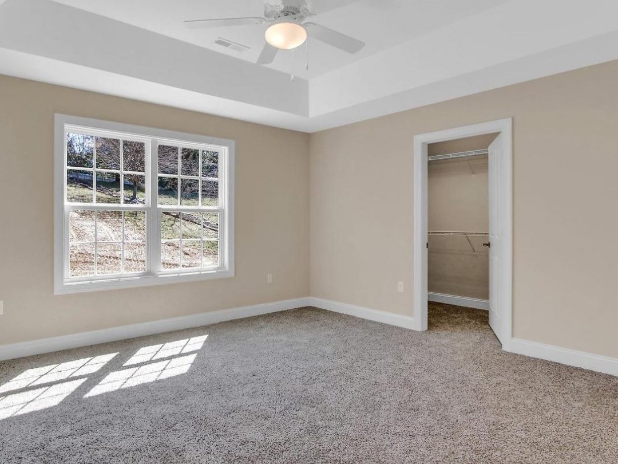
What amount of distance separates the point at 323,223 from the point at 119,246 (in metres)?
2.62

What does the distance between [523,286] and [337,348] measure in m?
1.73

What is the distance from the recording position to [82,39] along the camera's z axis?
295 cm

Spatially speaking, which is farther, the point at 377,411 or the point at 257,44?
the point at 257,44

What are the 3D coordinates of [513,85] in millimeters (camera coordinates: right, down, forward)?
(1799, -1303, 3724)

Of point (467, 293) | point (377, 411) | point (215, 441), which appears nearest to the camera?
point (215, 441)

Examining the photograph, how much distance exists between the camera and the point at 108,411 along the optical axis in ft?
7.59

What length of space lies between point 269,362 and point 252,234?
1.98 m

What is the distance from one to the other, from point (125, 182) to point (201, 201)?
0.89m

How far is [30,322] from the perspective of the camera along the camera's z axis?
324 centimetres

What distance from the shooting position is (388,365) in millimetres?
3284

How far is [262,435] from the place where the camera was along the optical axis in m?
2.13

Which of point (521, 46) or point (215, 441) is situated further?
point (521, 46)

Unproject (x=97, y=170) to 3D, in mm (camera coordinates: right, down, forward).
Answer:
(-2051, -596, 3691)

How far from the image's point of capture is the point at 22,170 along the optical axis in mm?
3207

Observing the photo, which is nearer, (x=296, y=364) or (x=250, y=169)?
(x=296, y=364)

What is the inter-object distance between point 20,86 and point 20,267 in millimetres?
1541

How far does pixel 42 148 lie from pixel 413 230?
12.2 ft

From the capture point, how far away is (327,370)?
3.12 metres

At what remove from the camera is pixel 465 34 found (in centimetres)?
338

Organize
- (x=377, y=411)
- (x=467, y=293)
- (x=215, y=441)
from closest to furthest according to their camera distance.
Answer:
1. (x=215, y=441)
2. (x=377, y=411)
3. (x=467, y=293)

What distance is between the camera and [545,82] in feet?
11.7

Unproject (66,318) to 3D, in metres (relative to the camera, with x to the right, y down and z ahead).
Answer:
(-2.22, 0.79, 3.45)
